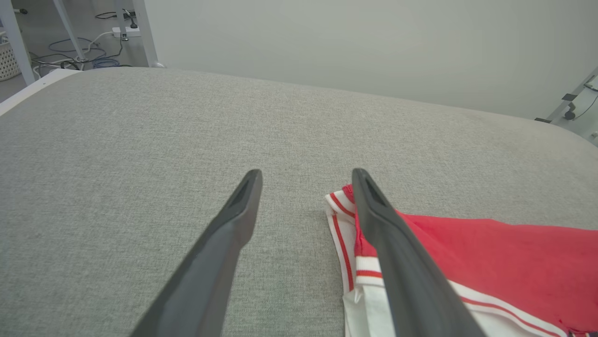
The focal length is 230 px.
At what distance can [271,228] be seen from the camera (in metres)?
0.187

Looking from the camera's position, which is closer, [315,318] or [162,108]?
[315,318]

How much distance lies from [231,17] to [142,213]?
1.687ft

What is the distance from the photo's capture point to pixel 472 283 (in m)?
0.174

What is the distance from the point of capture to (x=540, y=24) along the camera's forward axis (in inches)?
19.62

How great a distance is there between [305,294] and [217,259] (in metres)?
0.117

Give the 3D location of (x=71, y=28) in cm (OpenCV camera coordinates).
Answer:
(-101.1, -58.6, 95.0)

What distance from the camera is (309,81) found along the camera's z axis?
62.7 centimetres

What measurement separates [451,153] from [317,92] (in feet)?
0.711

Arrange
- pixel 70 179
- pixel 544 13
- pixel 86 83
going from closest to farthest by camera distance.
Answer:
pixel 70 179, pixel 86 83, pixel 544 13

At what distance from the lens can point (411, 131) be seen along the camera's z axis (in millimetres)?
323

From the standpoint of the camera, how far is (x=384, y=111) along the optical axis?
362 millimetres

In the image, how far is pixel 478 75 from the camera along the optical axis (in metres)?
0.594

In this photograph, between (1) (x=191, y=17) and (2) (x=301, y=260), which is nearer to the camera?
(2) (x=301, y=260)

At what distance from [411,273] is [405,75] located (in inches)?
25.79

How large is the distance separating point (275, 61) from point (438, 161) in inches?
18.54

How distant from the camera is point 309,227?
0.193m

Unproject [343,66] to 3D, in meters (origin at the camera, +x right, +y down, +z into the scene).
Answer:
(0.119, -0.247, 0.596)

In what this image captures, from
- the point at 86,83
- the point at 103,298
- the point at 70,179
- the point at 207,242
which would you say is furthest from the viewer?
the point at 86,83

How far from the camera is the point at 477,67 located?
0.580m

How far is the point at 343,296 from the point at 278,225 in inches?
2.79

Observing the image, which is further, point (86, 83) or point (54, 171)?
point (86, 83)

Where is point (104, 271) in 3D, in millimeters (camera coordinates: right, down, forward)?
(-132, 76, 149)
